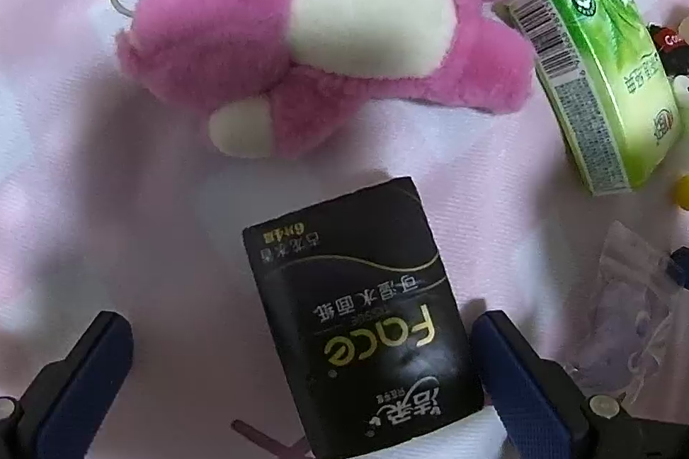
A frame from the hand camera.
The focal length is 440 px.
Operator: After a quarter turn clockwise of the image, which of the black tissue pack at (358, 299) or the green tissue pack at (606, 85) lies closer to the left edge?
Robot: the black tissue pack
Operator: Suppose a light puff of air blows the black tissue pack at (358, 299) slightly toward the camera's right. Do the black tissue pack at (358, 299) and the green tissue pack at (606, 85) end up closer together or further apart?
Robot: closer together
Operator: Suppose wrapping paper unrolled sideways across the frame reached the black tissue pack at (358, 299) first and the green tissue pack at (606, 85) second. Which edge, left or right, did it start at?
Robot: left
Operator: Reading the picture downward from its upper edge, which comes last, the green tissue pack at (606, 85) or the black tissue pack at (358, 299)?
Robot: the black tissue pack
